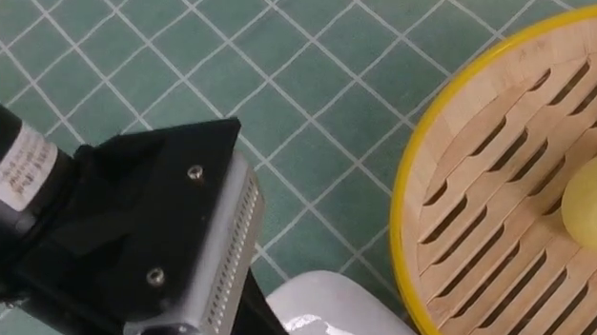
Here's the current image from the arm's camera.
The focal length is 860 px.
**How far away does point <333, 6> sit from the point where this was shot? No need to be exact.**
60 cm

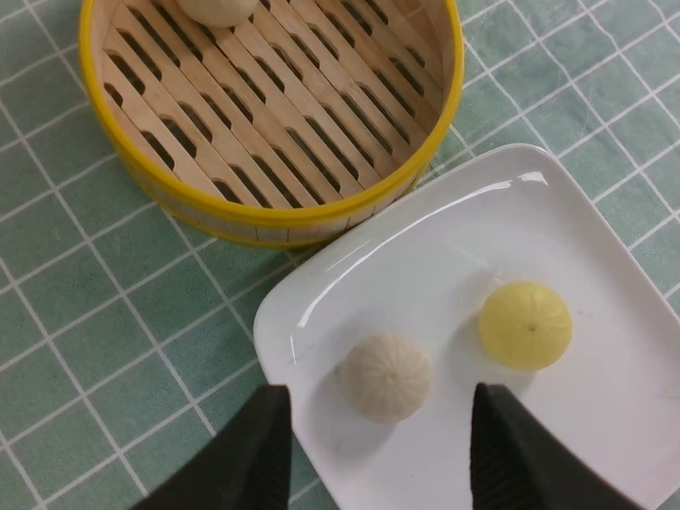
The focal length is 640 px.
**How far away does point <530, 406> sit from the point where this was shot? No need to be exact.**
40 cm

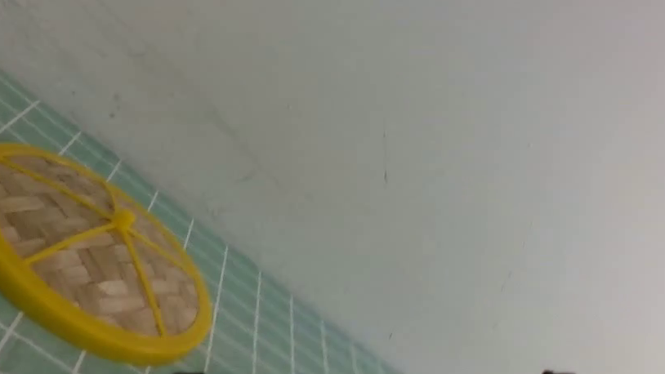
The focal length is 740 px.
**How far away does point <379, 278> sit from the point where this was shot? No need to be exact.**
89 cm

